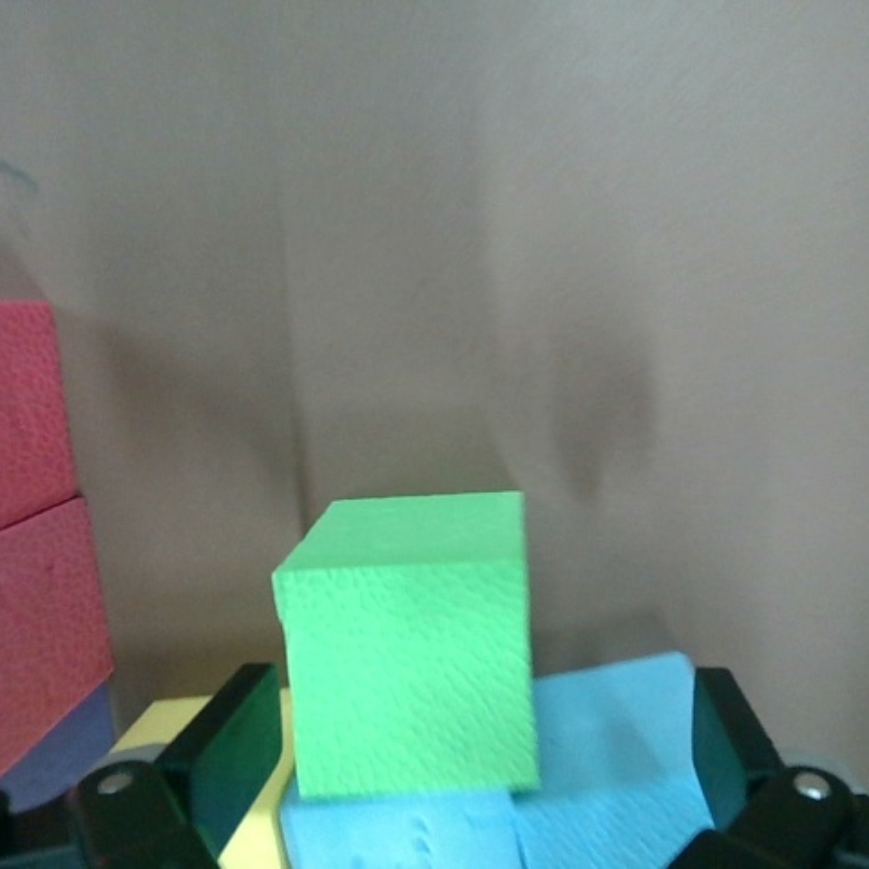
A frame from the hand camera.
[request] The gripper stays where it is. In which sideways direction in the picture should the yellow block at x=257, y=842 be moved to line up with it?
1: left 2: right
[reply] 2
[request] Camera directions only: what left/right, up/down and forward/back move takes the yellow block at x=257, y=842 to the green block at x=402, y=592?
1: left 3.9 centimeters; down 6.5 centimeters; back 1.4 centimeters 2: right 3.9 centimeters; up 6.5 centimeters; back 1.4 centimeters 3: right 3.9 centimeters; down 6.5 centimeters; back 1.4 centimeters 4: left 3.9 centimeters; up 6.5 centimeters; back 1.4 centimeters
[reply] 2
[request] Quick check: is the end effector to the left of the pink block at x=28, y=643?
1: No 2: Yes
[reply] 1
